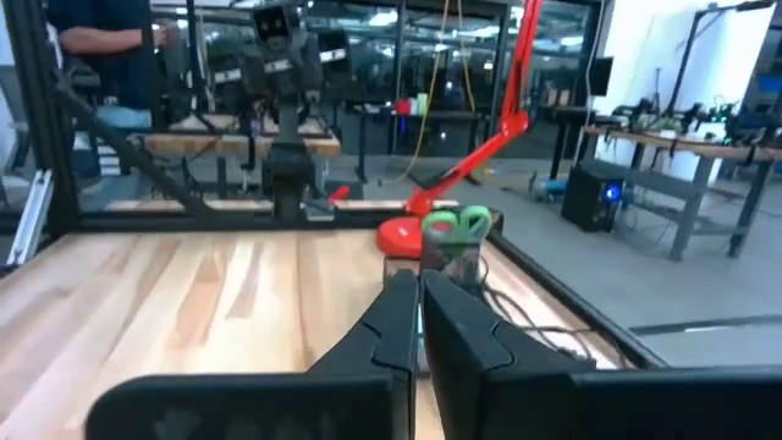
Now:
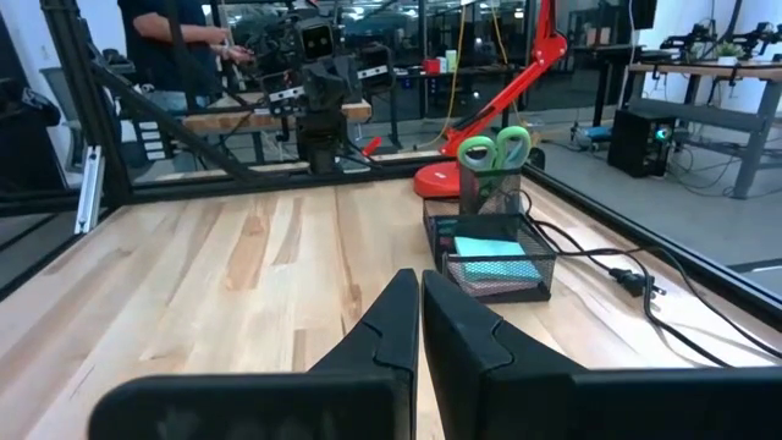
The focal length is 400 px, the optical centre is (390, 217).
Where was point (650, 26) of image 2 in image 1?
[604, 93]
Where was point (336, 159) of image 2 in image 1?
[301, 205]
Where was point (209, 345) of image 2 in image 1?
hidden
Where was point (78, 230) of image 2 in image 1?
[12, 260]
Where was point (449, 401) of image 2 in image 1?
on the gripper
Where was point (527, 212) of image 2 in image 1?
[484, 278]
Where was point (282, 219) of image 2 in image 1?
[240, 266]
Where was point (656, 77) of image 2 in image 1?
[608, 141]
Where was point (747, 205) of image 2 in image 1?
[681, 267]
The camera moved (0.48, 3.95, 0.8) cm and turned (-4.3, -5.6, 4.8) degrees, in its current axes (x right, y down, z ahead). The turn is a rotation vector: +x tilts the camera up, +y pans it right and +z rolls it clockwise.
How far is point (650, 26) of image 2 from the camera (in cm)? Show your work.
Same point in image 1: (604, 93)
Lens distortion: small
Without the rotation = (604, 93) rotated by (4.3, 5.6, -4.8) degrees = (651, 30)
Disparity in y = 30 - 26 = 4 px, too small to triangulate
Estimated depth ≈ 321.9 cm
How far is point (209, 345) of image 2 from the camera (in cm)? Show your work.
Same point in image 1: hidden, so can't triangulate
Estimated depth ≈ 35.1 cm
